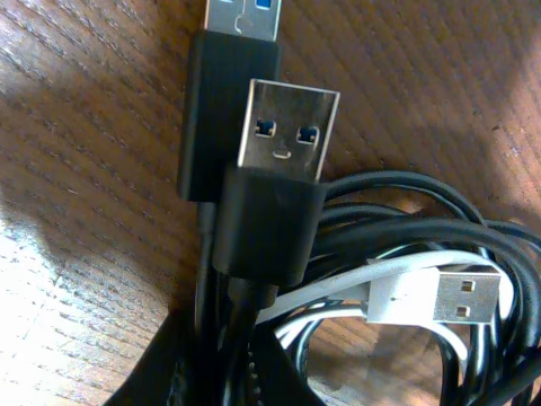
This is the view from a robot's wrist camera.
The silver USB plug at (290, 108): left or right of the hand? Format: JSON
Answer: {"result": "right"}
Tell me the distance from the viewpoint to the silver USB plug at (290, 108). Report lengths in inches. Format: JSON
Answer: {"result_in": 2.1}
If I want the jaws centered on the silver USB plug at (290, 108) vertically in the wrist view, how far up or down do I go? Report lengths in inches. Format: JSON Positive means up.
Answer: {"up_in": 2.4}
